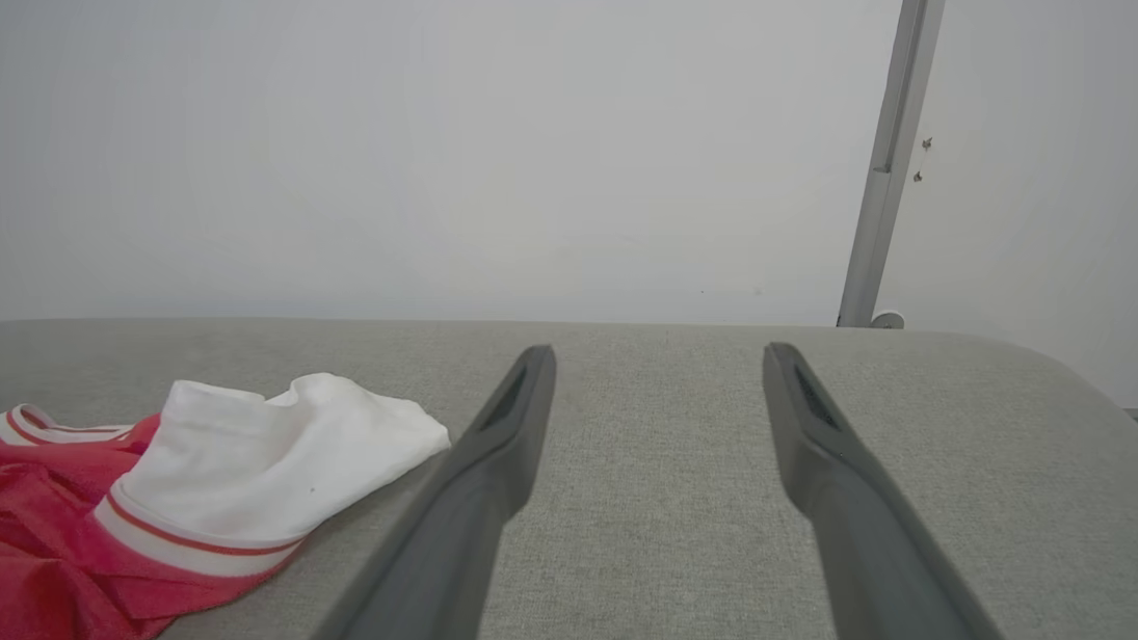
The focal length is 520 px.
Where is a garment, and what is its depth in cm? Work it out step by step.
Position in the image: (147, 513)
Opposite edges: (208, 386), (219, 604)
Apparent size = sqrt((219 - 208)^2 + (604 - 386)^2) = 218 px
True size: about 9.2 cm
Depth = focal length * true size / apparent size = 520 * 9.2 / 218 = 21.9 cm
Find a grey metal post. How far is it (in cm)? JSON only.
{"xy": [891, 165], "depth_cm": 60.6}
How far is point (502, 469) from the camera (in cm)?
8.5
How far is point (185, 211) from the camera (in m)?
0.564
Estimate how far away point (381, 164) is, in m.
0.543
